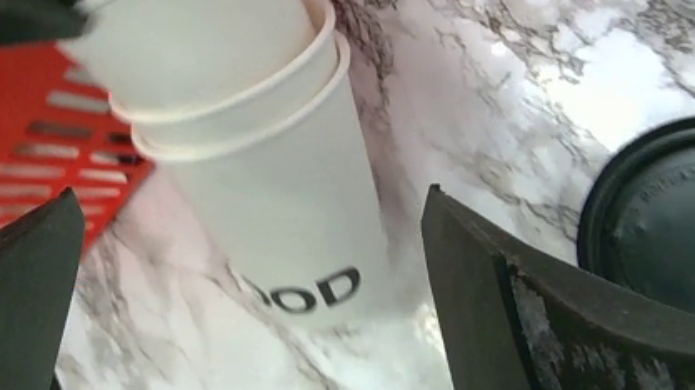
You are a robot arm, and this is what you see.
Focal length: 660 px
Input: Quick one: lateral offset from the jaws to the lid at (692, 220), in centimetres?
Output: right by 15.7 cm
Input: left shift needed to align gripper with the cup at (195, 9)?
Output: yes
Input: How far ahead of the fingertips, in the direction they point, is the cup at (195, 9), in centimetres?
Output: 6.5 cm
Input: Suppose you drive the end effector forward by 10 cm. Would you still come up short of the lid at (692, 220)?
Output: no
